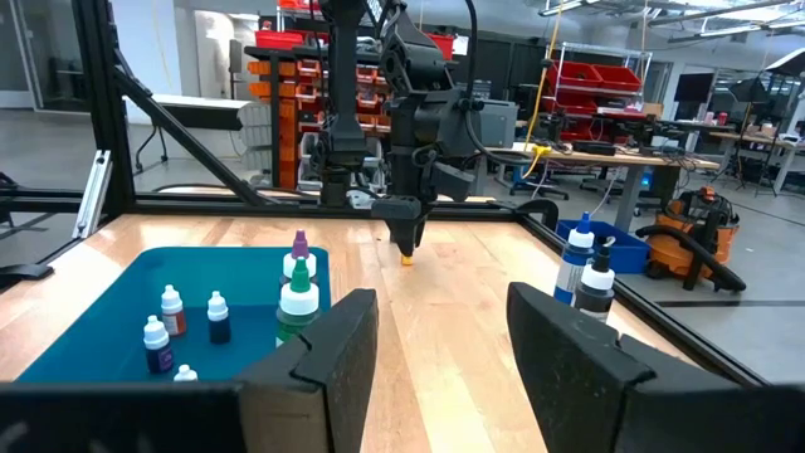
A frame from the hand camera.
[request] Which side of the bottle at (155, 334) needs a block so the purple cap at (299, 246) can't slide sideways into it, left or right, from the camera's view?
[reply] right
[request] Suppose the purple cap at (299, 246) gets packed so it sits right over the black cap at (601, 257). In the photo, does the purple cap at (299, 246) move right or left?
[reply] right
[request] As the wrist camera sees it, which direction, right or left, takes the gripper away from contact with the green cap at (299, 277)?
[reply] right
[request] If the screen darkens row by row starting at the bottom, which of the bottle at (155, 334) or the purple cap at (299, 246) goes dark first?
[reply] the bottle
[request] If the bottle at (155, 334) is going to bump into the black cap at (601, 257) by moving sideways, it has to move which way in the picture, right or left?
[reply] right
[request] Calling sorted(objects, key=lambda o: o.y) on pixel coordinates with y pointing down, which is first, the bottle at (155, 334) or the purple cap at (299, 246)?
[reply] the purple cap
